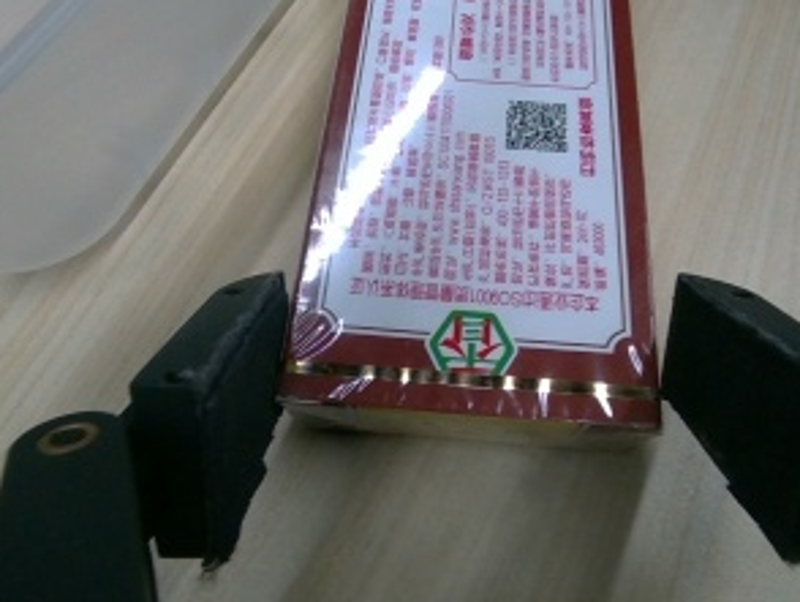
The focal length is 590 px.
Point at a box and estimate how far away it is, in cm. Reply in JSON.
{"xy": [472, 333], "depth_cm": 9.6}
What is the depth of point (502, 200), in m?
0.105
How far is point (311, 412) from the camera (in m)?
0.086
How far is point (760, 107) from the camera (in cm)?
14.2
